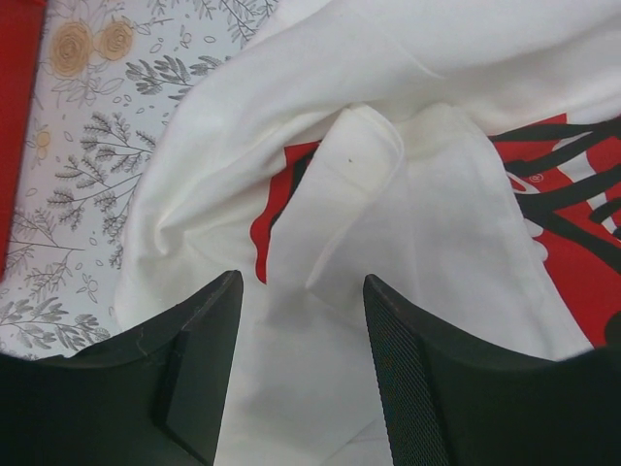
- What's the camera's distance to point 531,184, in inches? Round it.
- 6 inches
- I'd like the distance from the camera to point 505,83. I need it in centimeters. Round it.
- 16 centimeters
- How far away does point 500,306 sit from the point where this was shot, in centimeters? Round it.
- 17 centimeters
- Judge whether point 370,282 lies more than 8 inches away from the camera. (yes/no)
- no
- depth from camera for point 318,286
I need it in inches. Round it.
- 7 inches
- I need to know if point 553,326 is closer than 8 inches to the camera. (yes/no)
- yes
